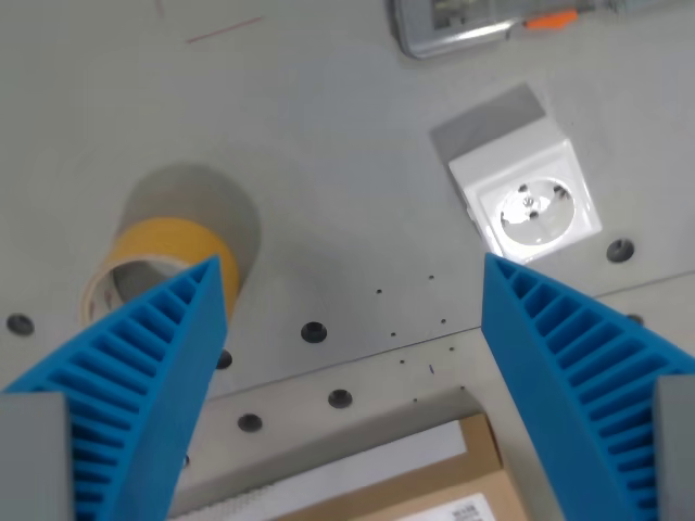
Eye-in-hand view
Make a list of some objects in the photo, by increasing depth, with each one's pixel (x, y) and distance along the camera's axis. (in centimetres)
1. white power socket: [527, 194], 37.9 cm
2. yellow tape roll: [173, 245], 38.3 cm
3. cardboard box: [472, 484], 44.0 cm

